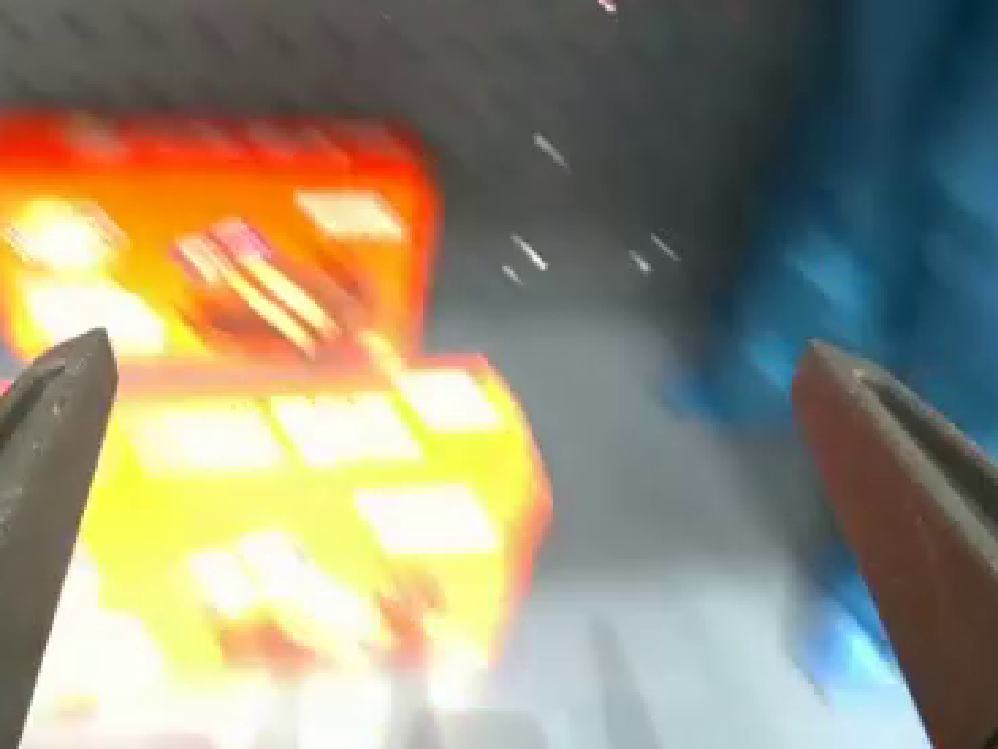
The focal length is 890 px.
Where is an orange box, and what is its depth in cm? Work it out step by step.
Location: (229, 240)
Edge pixels: (190, 359), (199, 120)
Size in the image = sqrt((199 - 190)^2 + (359 - 120)^2) = 239 px
Real size ≈ 10.9 cm
Depth = focal length * real size / size in the image = 890 * 10.9 / 239 = 40.6 cm
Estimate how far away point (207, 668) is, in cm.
32.4
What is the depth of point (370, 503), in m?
0.286
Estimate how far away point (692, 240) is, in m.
0.475
